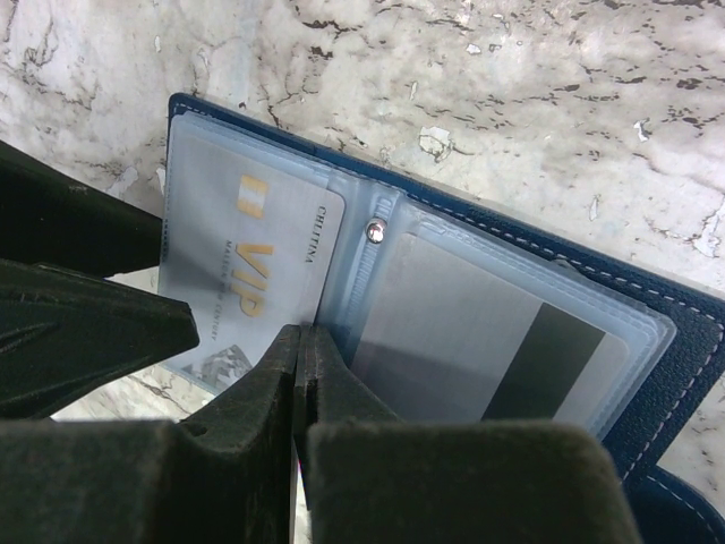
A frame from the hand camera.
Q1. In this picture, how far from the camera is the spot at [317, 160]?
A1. 5.2 inches.

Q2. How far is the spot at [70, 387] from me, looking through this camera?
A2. 4.8 inches.

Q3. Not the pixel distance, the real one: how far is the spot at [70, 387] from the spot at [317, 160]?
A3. 3.5 inches.

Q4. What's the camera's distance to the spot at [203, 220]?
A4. 5.8 inches.

